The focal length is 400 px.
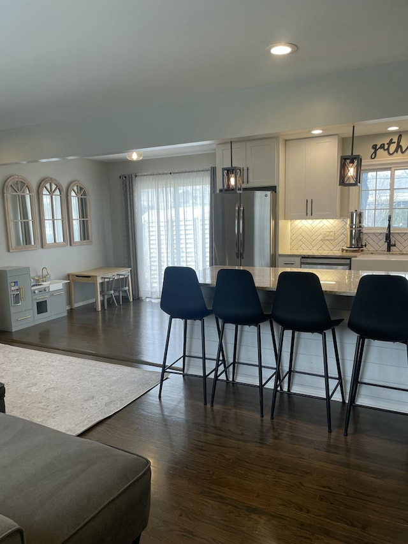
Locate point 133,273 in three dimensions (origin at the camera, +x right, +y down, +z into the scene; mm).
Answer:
(-1369, 25, 7867)

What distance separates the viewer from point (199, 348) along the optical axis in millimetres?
3887

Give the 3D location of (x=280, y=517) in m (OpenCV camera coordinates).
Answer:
(0.39, 1.24, 2.05)

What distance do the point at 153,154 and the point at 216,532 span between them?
613cm

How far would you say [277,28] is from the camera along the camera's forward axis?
92.0 inches

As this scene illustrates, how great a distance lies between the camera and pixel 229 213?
541cm

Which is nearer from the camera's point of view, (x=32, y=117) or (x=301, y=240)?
(x=32, y=117)

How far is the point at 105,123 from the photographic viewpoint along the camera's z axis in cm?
411

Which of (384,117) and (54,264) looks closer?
(384,117)

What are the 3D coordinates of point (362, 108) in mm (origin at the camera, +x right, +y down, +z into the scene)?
(1185, -1221, 3029)

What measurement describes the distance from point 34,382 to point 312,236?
166 inches

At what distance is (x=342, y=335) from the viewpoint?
3203 millimetres

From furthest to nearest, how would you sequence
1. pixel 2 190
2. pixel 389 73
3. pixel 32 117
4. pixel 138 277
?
1. pixel 138 277
2. pixel 2 190
3. pixel 32 117
4. pixel 389 73

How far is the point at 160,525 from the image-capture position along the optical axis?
2.02m

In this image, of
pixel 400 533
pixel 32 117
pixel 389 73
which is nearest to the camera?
pixel 400 533

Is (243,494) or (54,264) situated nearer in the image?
(243,494)

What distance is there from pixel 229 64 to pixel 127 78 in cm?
80

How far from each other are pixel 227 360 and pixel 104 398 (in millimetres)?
1128

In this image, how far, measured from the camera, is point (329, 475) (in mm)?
2361

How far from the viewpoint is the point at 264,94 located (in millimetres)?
3375

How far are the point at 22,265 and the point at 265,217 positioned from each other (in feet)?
12.4

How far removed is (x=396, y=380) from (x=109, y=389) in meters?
2.36

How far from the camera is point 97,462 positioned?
1.60m
